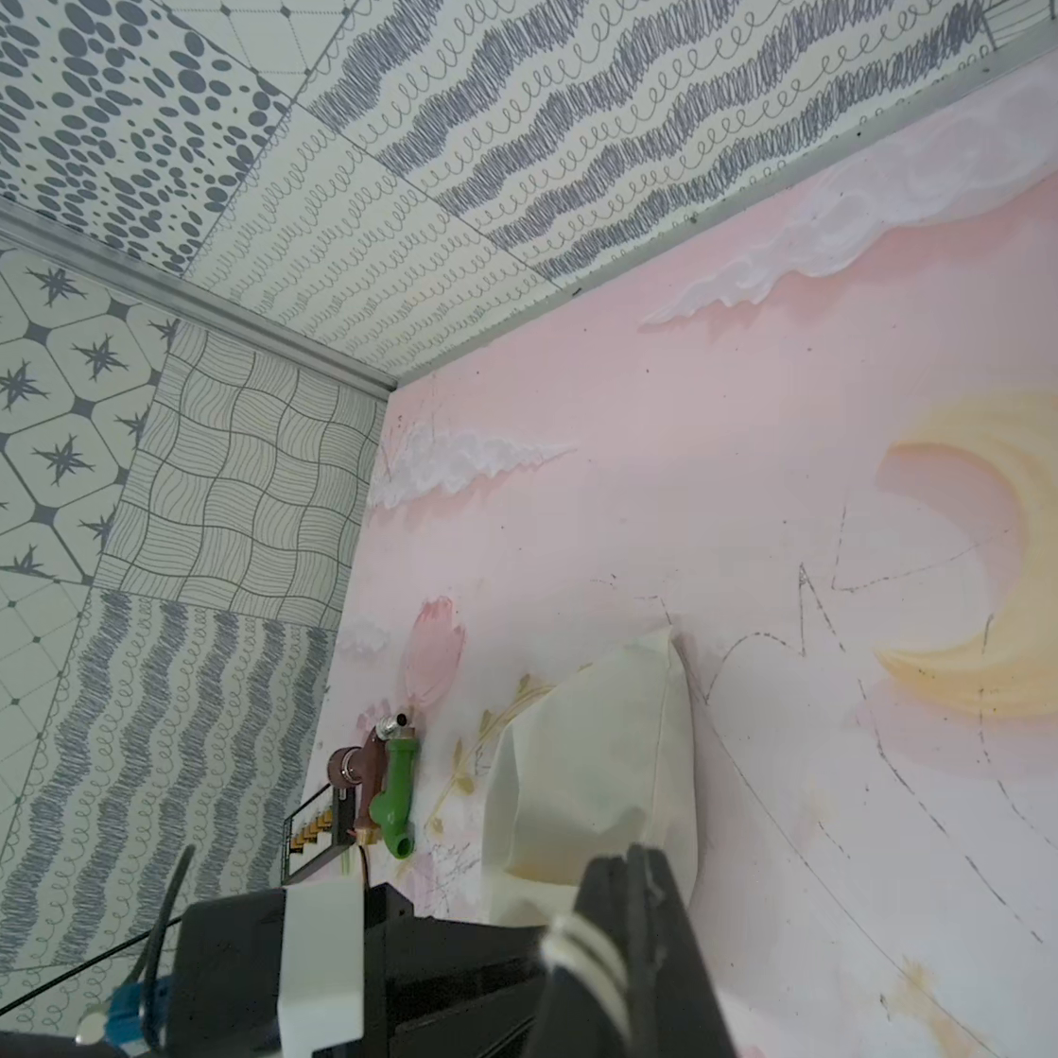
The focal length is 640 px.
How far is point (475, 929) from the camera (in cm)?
24.0
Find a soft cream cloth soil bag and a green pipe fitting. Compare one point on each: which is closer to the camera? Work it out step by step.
Soft cream cloth soil bag: pixel (593, 789), depth ≈ 37.4 cm
Green pipe fitting: pixel (391, 805), depth ≈ 59.3 cm
Depths: 37.4 < 59.3
Closer to the camera: soft cream cloth soil bag
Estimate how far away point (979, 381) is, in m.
0.33
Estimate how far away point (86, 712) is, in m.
0.69
